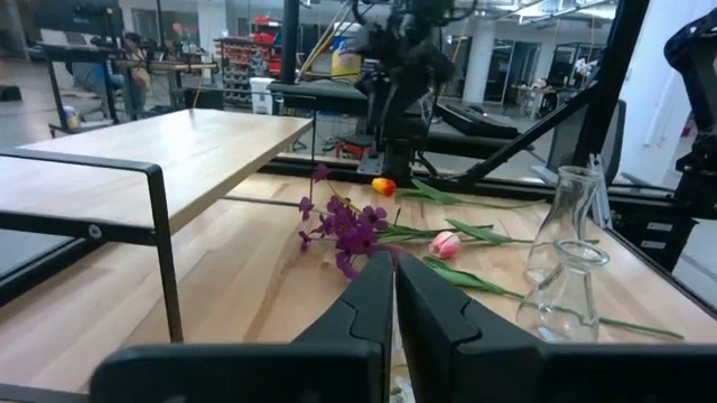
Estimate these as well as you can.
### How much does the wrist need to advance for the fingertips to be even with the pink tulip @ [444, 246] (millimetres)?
333 mm

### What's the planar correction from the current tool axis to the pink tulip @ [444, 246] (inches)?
Right 3.8 in, down 6.3 in

